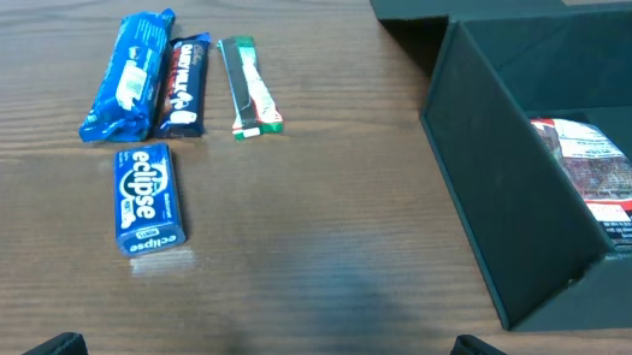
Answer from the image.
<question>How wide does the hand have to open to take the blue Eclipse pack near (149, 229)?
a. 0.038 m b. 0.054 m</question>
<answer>a. 0.038 m</answer>
